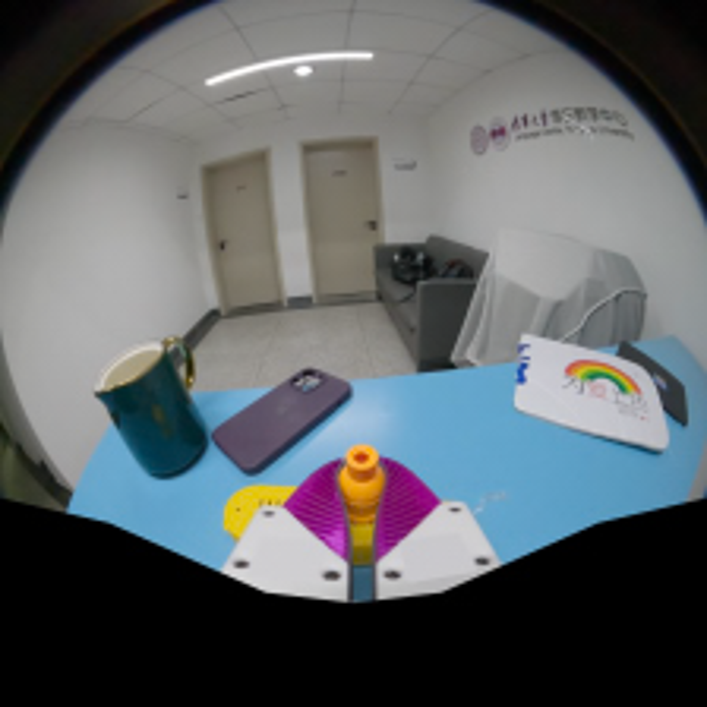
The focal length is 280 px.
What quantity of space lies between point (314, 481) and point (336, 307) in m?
3.15

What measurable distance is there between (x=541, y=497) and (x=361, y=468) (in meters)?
0.19

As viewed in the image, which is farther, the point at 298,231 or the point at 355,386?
the point at 298,231

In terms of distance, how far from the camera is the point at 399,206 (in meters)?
2.95

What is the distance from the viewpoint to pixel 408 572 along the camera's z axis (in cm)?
6.0

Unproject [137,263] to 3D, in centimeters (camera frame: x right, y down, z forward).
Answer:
(-185.6, -76.4, 170.4)

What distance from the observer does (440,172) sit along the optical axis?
250.4 centimetres

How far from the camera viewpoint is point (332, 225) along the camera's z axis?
305.8cm

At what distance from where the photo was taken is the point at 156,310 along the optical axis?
203.2 centimetres

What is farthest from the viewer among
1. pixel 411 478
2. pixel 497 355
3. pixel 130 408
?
pixel 497 355

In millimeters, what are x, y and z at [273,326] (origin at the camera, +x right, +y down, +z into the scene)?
(-854, -276, 2824)

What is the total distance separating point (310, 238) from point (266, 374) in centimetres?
182.8

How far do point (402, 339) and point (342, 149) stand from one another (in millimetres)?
2385

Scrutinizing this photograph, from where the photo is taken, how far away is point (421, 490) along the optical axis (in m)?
0.11

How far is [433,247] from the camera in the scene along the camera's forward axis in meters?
2.81

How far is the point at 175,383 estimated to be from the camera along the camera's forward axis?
217 millimetres

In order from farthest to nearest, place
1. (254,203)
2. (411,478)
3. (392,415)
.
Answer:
(254,203)
(392,415)
(411,478)

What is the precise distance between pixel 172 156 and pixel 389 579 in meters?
3.53

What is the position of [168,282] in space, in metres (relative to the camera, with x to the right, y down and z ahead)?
(-1.868, -0.709, 2.257)

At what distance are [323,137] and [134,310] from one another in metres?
2.73

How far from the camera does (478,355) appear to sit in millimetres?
1100

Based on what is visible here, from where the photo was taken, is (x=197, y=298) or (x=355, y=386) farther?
(x=197, y=298)

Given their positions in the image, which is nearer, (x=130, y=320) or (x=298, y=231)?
(x=130, y=320)
